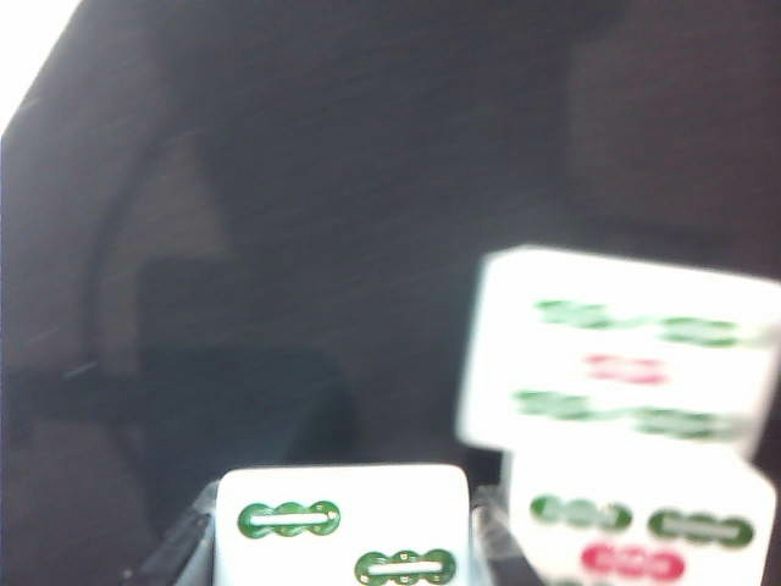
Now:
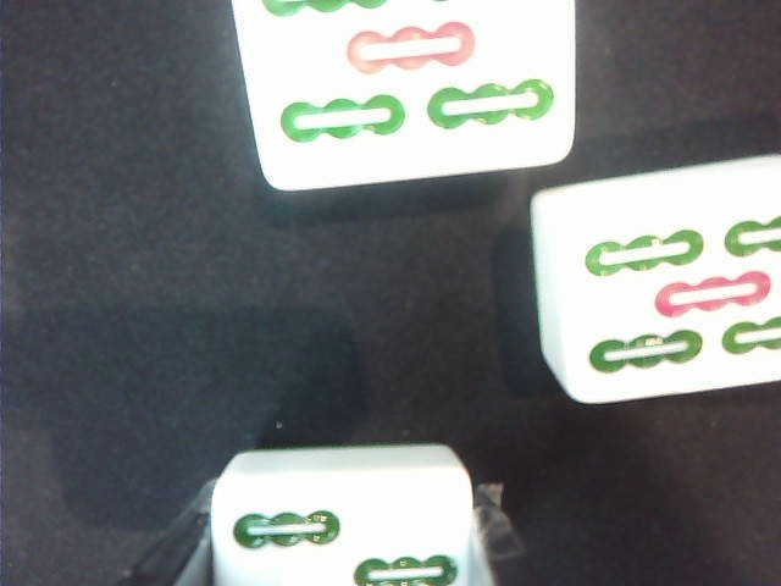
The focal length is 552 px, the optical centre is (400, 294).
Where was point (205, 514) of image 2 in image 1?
on the gripper
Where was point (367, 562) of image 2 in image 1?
moved
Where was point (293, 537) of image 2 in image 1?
moved
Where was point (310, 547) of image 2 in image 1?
moved
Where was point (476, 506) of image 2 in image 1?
on the gripper
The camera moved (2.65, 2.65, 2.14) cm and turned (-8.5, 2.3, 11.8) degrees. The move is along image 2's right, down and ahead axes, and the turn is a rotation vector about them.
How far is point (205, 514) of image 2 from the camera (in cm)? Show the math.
Match in image 1: it moves with the camera, so can't triangulate
Depth ≈ 8.9 cm
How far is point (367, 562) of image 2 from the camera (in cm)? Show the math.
Match in image 1: it moved, so can't triangulate
Depth ≈ 9.3 cm
